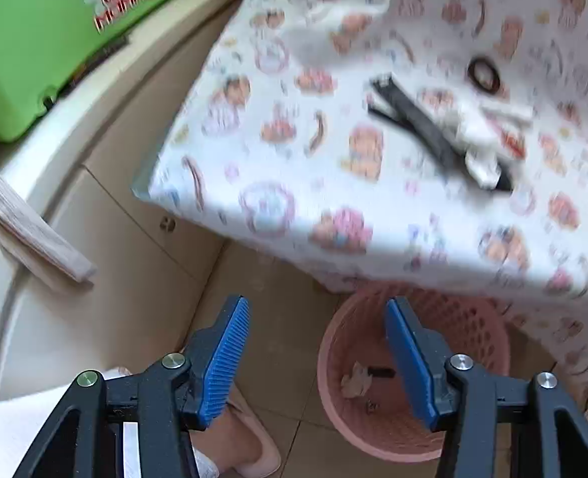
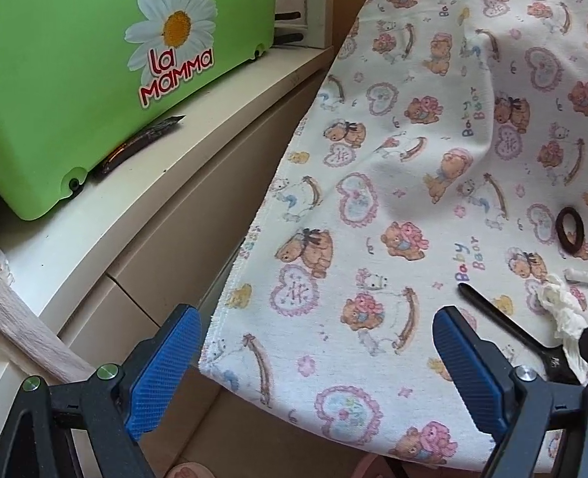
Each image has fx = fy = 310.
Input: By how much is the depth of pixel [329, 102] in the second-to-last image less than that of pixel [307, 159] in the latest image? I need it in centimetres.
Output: 3.7 cm.
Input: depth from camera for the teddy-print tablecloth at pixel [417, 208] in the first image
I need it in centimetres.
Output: Roughly 16.4 cm.
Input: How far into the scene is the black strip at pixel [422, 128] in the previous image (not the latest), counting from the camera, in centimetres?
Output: Roughly 18.3 cm.
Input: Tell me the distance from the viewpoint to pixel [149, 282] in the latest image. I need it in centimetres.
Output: Roughly 24.6 cm.
